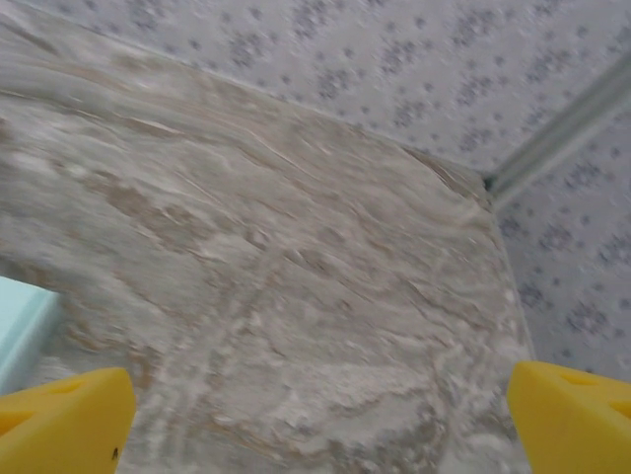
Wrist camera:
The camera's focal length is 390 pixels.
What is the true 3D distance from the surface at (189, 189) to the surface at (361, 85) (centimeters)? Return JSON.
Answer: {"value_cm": 26.9}
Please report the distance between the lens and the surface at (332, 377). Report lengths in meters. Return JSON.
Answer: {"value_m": 0.326}
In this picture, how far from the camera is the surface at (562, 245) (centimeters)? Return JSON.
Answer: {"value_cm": 50.7}
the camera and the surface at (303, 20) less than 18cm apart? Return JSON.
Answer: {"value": false}
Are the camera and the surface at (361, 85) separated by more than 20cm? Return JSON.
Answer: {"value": true}
